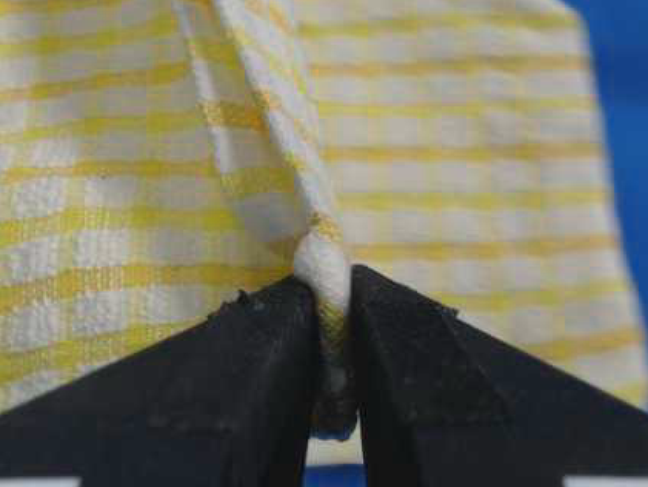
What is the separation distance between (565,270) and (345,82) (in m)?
0.077

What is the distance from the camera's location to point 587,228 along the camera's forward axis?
9.99 inches

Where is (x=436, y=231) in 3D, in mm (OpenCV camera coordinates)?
(29, -3, 250)

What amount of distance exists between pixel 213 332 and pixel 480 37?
0.178 metres

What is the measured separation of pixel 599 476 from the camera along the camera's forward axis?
0.266ft

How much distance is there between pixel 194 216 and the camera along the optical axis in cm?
21.7

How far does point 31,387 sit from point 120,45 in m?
0.089

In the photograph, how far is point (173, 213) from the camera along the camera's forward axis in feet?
0.720

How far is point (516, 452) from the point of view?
0.290 ft

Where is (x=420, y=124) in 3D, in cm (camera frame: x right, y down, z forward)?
(2.6, -3.2, 26.4)

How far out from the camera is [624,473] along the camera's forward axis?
8.1 centimetres

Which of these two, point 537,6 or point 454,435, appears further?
point 537,6

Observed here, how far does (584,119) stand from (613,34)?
34 mm

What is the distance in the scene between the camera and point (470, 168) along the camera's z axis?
25.9 cm

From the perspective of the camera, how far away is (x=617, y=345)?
243mm

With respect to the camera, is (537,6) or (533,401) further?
(537,6)

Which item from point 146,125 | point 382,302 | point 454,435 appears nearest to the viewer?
point 454,435

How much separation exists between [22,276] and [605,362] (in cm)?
14.0

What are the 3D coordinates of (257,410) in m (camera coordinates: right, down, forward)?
(-0.006, 0.016, 0.094)

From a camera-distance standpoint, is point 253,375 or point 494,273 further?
point 494,273

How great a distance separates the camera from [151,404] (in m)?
0.097

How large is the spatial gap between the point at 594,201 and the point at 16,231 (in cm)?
14.5

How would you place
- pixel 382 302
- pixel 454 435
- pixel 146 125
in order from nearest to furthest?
1. pixel 454 435
2. pixel 382 302
3. pixel 146 125
